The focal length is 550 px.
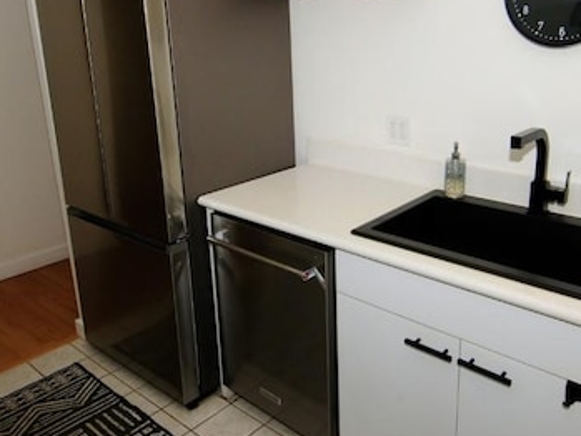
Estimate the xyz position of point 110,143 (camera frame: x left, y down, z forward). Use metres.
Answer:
(0.68, -0.29, 2.15)

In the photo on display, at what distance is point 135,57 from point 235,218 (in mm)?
645

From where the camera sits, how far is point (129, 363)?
2544mm

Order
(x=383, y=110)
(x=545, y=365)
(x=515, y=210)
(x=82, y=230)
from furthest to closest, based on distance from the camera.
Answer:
(x=82, y=230)
(x=383, y=110)
(x=515, y=210)
(x=545, y=365)

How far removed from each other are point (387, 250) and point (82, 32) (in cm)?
142

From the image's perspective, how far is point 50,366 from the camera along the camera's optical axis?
8.76 ft

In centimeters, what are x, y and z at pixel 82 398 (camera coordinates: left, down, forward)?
(84, 73, 243)

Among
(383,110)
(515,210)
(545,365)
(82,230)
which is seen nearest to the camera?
(545,365)

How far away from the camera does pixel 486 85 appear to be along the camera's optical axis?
5.78 ft

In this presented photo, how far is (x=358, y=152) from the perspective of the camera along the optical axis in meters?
2.20

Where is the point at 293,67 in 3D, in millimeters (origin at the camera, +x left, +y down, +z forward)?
(-17, -649, 2334)

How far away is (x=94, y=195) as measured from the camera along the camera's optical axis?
2.35m

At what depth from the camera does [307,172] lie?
2.31 meters

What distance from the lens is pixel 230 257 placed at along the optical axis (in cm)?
202

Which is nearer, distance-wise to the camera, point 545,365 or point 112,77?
point 545,365

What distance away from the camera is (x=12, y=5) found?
3.26 metres

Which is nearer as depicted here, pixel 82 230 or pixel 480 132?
pixel 480 132

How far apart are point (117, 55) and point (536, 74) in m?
1.42

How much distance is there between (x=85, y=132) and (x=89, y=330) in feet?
3.28

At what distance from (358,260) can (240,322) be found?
0.68 metres

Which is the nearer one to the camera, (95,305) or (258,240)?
(258,240)

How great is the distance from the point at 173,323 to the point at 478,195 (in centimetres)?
122

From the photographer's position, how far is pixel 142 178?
207cm
